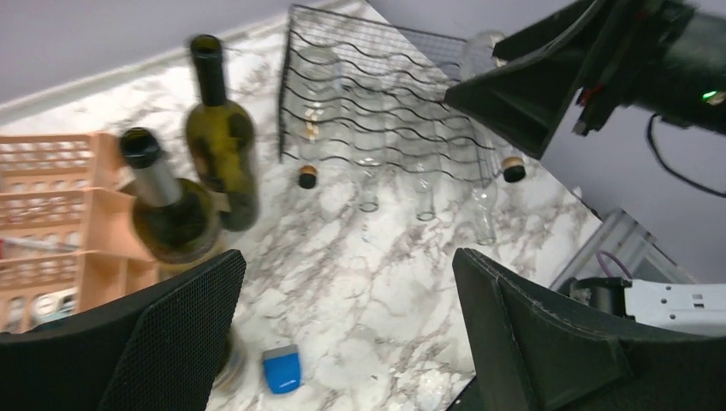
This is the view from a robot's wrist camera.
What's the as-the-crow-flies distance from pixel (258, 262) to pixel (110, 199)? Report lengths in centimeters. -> 19.9 cm
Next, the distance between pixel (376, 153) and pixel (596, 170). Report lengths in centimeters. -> 43.1 cm
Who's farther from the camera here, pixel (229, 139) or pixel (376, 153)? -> pixel (376, 153)
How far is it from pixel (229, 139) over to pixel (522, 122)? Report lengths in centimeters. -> 27.6 cm
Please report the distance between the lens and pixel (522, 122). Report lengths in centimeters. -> 23.6 cm
